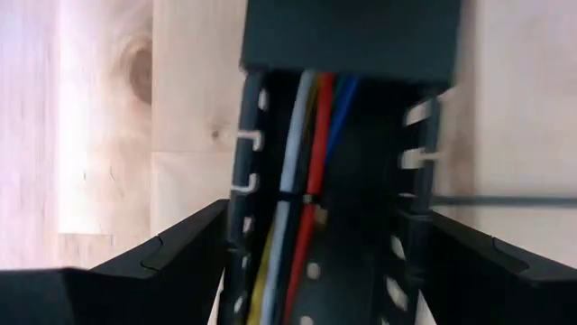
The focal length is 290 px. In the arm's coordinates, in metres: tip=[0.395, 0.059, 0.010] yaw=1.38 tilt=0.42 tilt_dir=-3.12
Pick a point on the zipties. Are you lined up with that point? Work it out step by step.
Zipties: at (291, 195)
Spot straight below the gripper: (317, 216)
Gap right in the image ≈ -0.010 m
Gap up in the image ≈ 0.007 m
Image right, in the arm's axes = (cos(yaw), sin(yaw)) = (cos(1.38), sin(1.38)) = (0.190, 0.982)
Image up, in the arm's axes = (-sin(yaw), cos(yaw)) = (-0.982, 0.190)
Move = gap right * image right + gap up * image up = -0.010 * (0.190, 0.982) + 0.007 * (-0.982, 0.190) = (-0.009, -0.008) m
Goal = tip + move = (0.395, 0.059) + (-0.009, -0.008) = (0.386, 0.051) m
Distance to move = sqrt((-0.009)^2 + (-0.008)^2) = 0.012 m
Lined up (within 0.02 m)? 0.012 < 0.02, so yes
